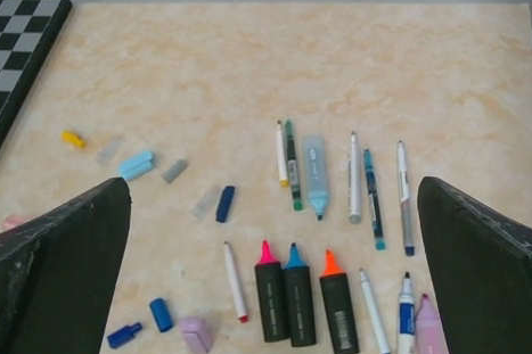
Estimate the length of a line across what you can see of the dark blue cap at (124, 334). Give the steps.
Physical size ≈ 3.6 cm
Edge pixels: (108, 344), (141, 325)
Size in the image = √((141 - 108)² + (344 - 325)²) = 38 px
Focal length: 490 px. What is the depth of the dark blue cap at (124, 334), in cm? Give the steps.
Depth = focal length · physical size / size in the image = 490 · 3.6 / 38 = 46.4 cm
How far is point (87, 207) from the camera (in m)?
0.112
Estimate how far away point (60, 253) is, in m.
0.098
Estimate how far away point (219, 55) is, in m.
0.684
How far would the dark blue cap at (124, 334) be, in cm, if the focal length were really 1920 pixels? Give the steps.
Depth = focal length · physical size / size in the image = 1920 · 3.6 / 38 = 181.9 cm
